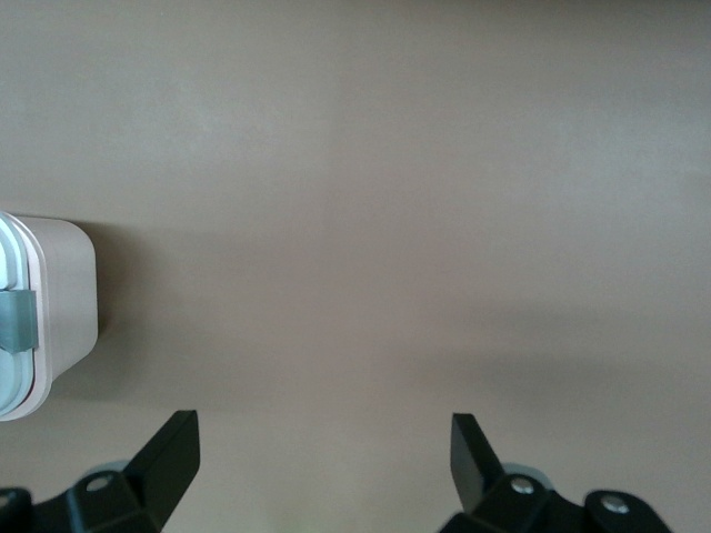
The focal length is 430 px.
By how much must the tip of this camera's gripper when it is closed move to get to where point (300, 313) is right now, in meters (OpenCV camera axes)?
(-0.069, 0.003, 0.430)

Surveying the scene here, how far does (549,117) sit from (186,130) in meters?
0.466

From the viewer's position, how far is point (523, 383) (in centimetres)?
60.8

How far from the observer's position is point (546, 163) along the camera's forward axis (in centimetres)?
55.3

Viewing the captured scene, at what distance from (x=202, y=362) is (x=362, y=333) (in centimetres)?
23.2

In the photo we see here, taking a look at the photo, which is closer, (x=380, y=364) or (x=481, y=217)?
(x=481, y=217)

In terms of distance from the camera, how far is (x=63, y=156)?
560mm

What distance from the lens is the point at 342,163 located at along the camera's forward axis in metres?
0.557

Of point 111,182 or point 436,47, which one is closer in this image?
point 436,47

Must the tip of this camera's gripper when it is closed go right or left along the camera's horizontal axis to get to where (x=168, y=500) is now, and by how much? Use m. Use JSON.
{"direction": "left", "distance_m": 0.045}

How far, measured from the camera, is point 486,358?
60.1 centimetres

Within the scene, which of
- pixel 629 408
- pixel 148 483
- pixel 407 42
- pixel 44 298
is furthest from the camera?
pixel 629 408

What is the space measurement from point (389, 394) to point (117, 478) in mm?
524

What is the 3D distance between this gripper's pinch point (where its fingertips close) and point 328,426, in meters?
0.493

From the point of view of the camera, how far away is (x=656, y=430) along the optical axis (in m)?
0.617

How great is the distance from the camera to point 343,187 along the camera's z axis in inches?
22.13

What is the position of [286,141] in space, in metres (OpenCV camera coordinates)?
(-0.093, -0.163, 0.553)

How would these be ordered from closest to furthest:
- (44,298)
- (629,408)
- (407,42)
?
(44,298) → (407,42) → (629,408)

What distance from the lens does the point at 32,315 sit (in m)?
0.440

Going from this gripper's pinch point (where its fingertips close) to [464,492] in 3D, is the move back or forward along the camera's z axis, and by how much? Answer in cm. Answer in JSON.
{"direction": "back", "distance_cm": 2.9}

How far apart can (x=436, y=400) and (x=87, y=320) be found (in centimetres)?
48.2

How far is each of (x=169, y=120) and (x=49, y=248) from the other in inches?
8.32

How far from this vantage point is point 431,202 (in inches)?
22.21

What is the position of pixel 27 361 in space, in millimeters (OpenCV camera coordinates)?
(-347, 98, 446)

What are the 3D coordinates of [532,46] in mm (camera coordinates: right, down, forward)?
(216, -276, 529)

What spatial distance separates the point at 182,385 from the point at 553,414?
53.6cm
